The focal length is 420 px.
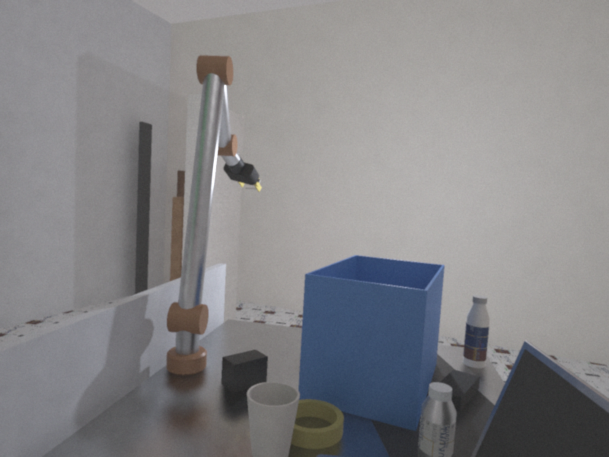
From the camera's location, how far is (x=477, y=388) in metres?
0.796

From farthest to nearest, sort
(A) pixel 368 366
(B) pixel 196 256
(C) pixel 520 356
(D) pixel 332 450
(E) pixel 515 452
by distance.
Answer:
(B) pixel 196 256, (A) pixel 368 366, (D) pixel 332 450, (C) pixel 520 356, (E) pixel 515 452

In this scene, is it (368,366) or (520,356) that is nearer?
(520,356)

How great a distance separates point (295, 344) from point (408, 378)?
0.394 metres

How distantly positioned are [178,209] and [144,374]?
1.822 meters

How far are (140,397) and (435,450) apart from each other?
1.555 feet

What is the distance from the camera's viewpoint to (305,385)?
2.348 ft

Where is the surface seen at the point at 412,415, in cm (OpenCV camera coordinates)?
(16.6, 28.9, 64.6)

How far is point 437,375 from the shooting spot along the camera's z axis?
0.860m

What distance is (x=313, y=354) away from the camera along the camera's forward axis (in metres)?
0.707

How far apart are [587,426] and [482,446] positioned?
17.8cm

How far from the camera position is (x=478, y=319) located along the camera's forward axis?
0.906 meters

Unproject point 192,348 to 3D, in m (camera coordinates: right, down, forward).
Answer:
(-0.216, 0.232, 0.809)

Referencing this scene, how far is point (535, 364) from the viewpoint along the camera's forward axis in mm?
491

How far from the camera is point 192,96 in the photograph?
2250 millimetres

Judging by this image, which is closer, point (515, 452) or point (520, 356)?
point (515, 452)

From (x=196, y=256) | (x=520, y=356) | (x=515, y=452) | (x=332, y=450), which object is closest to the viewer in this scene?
(x=515, y=452)

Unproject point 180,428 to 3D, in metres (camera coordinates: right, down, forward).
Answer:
(-0.184, 0.295, 0.618)

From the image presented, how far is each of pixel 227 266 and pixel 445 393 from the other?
2.338m

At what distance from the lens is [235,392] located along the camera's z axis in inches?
29.06

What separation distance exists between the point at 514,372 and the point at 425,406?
0.125 m

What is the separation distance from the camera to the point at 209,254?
97.80 inches
